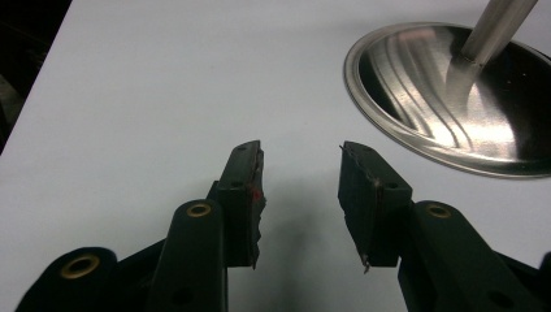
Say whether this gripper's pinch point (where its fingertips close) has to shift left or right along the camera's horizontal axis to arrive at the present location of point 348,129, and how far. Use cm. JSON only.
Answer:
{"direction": "right", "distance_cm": 3.1}

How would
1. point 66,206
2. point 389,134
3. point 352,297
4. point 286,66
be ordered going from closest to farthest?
point 352,297 < point 66,206 < point 389,134 < point 286,66

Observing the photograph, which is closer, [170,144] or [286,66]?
[170,144]

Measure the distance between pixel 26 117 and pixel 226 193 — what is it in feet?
0.548

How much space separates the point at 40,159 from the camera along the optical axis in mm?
145

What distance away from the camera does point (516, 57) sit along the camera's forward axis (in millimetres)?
182

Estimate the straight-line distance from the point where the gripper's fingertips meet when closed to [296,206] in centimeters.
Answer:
2.6

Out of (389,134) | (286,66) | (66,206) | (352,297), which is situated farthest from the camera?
(286,66)

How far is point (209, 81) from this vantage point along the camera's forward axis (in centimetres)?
18.4

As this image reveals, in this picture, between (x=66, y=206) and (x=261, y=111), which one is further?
(x=261, y=111)

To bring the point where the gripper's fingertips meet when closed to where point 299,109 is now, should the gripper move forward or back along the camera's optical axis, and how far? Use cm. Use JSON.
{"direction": "forward", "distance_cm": 5.5}

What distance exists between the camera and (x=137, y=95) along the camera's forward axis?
176 millimetres

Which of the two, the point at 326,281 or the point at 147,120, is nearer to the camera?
the point at 326,281

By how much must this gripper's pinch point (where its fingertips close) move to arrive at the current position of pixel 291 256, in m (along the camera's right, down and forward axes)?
(-0.003, 0.039, 0.003)

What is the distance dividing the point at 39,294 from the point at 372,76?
0.182 m

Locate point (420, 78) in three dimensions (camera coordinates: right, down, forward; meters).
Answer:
(0.089, -0.048, 0.173)

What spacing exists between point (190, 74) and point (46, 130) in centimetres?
8.8

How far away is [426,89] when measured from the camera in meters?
0.168

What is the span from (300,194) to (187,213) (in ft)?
0.243

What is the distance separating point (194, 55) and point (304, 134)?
0.108m

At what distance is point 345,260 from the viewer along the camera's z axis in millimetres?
113

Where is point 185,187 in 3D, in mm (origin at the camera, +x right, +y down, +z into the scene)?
(-43, 15, 135)

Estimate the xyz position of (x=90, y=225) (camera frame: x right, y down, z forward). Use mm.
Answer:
(-81, 30, 123)

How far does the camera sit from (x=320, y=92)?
177 millimetres

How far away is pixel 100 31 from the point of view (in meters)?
0.223

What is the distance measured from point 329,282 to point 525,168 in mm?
113

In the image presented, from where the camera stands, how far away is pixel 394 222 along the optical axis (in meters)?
0.072
